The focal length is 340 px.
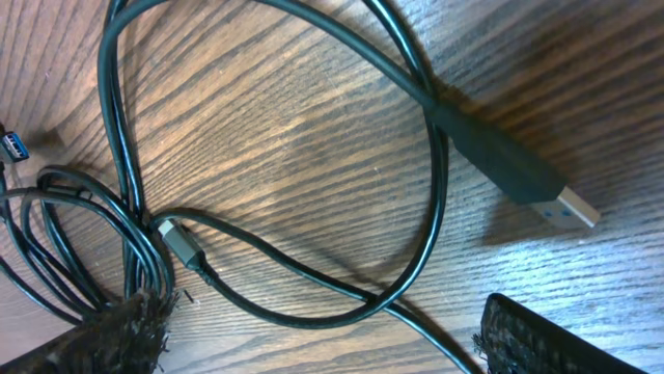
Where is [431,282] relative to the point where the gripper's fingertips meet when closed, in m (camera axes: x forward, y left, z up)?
(0.031, -0.039, -0.001)

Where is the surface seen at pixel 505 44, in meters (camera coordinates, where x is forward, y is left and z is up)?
(0.084, -0.044, 0.035)

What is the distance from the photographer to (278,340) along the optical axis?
0.187 meters

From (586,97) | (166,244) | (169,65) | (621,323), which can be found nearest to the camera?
(586,97)

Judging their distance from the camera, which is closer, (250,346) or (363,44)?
(363,44)

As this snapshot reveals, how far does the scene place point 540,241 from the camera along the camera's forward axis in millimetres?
102

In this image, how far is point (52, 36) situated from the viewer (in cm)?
15.5

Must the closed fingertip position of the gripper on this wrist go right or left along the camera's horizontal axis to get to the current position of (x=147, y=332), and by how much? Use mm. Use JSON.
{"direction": "left", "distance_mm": 44}

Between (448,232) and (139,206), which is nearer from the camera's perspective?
(448,232)

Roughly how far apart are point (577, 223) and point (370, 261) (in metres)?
0.070

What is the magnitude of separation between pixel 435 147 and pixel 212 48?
3.37 inches

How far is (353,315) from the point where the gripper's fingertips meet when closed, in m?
0.051

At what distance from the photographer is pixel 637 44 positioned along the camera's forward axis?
2.91 inches

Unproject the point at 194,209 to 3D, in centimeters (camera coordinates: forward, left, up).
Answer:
(16.7, 6.7, -1.2)

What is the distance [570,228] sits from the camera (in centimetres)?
9.4

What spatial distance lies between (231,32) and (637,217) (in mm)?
133

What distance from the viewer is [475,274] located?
0.383 feet

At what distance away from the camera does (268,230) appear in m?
0.151

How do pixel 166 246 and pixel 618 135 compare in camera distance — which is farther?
pixel 166 246

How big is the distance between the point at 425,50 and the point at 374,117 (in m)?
0.025

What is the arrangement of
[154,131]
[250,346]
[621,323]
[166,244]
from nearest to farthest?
[621,323] < [154,131] < [166,244] < [250,346]

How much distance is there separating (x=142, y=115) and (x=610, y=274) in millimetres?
185

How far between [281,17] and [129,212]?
5.39 inches

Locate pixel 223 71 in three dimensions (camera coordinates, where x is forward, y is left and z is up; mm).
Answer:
(123, 39, 42)

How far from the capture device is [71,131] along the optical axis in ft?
0.600

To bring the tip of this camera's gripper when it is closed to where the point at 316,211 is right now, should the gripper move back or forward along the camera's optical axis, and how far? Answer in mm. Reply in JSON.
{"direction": "forward", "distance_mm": 40}

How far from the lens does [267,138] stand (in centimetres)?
12.9
